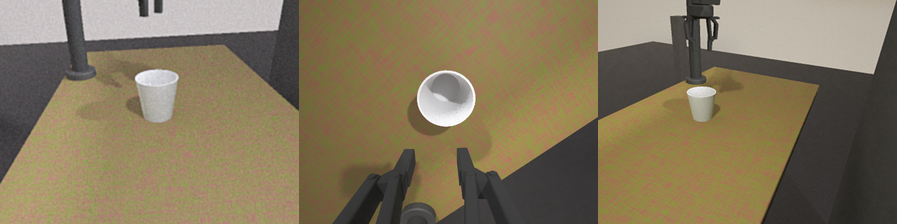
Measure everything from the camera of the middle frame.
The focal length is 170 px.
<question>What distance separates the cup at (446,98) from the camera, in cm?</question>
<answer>34.3 centimeters</answer>
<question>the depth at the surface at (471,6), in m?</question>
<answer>0.291 meters</answer>
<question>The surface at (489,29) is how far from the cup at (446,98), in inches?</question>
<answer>5.8 inches</answer>
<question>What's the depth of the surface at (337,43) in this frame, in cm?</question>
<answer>30.6 centimeters</answer>
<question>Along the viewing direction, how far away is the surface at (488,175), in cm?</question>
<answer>11.4 centimeters</answer>
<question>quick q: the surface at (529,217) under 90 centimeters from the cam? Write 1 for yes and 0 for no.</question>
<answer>0</answer>
